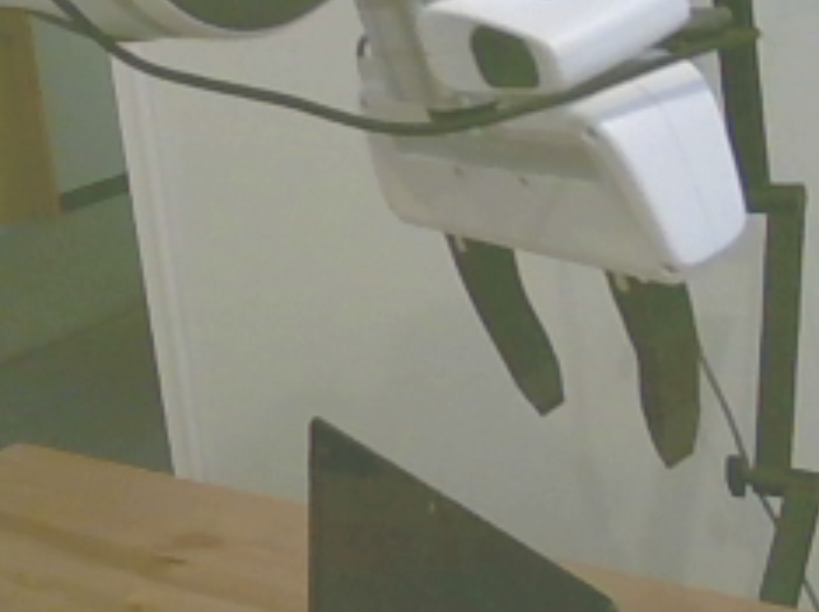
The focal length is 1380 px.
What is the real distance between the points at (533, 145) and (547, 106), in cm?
4.2
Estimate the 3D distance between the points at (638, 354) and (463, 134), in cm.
11.4
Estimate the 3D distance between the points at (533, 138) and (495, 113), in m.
0.017
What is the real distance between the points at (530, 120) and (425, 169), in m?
0.097
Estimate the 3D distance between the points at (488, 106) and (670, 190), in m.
0.085
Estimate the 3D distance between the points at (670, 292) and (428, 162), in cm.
12.3
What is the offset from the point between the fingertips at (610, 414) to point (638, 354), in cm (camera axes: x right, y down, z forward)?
-0.6, -2.9, -6.2
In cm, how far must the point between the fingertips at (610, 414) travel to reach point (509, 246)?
8.6
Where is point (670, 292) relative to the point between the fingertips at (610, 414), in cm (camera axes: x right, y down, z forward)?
0.2, -5.4, -7.6
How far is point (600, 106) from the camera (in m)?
0.472
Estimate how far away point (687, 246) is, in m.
0.482
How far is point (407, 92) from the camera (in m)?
0.539
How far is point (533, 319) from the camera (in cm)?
63.5
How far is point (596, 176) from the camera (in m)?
0.503
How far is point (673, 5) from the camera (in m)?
0.479
